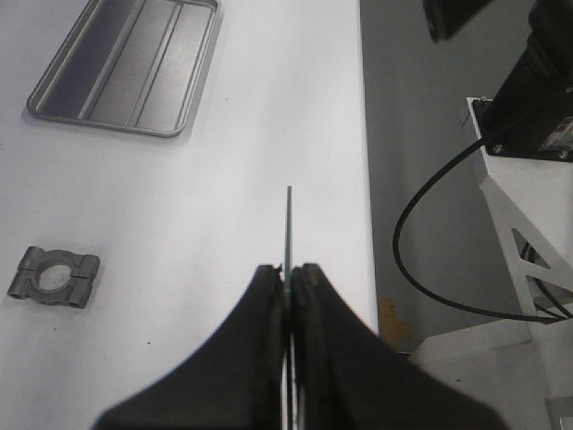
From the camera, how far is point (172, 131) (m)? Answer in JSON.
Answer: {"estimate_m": 0.427}
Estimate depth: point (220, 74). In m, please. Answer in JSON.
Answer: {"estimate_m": 0.488}
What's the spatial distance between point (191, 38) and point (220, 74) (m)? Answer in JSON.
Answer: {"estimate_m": 0.065}
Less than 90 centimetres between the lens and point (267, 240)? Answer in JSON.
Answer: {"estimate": true}
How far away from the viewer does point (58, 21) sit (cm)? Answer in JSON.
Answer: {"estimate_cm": 48.6}
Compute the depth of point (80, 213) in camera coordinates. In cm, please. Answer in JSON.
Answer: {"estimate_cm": 37.0}
